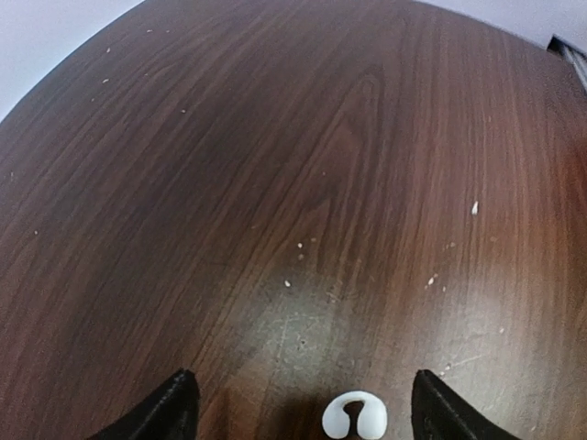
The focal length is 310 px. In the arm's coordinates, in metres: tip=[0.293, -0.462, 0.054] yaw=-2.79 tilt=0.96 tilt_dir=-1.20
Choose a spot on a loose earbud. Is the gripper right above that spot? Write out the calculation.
Loose earbud: pixel (356, 413)
Where the gripper would land: (307, 391)
Offset right in the image: about 0.022 m
Offset up in the image: about -0.011 m
Image right, in the arm's axes = (cos(yaw), sin(yaw)) = (cos(-2.79), sin(-2.79)) = (-0.939, -0.344)
Image up, in the arm's axes = (-sin(yaw), cos(yaw)) = (0.344, -0.939)
Move = offset right * image right + offset up * image up = 0.022 * (-0.939, -0.344) + (-0.011) * (0.344, -0.939) = (-0.024, 0.003) m
Goal = tip + move = (0.293, -0.462) + (-0.024, 0.003) = (0.269, -0.459) m
Length of the move = sqrt((-0.024)^2 + 0.003^2) = 0.024 m
Lined up (within 0.02 m)? 0.024 >= 0.02, so no
